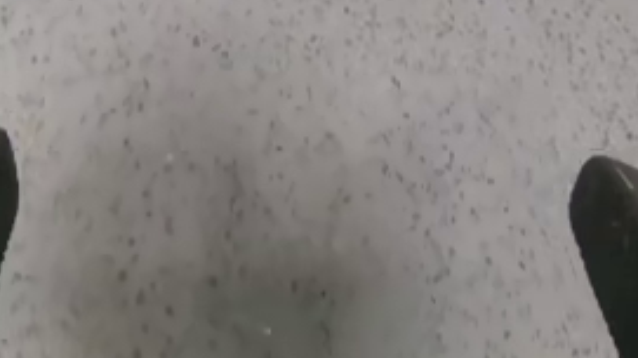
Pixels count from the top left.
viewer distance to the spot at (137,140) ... 27.5 cm
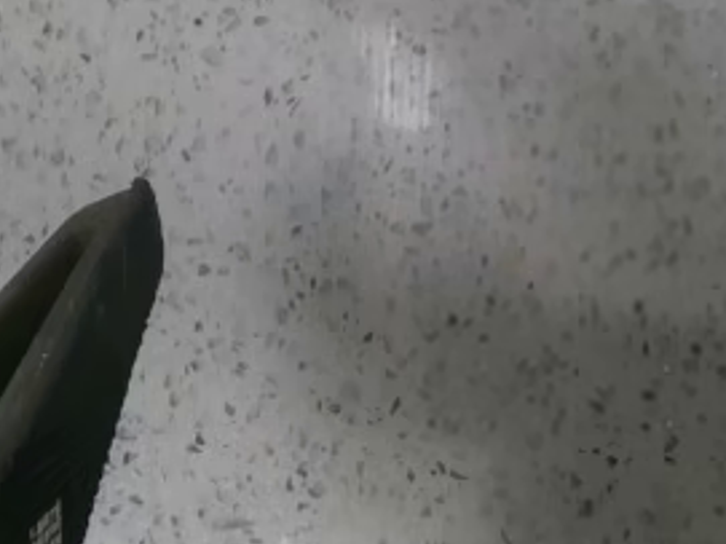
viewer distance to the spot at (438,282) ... 21.3 cm
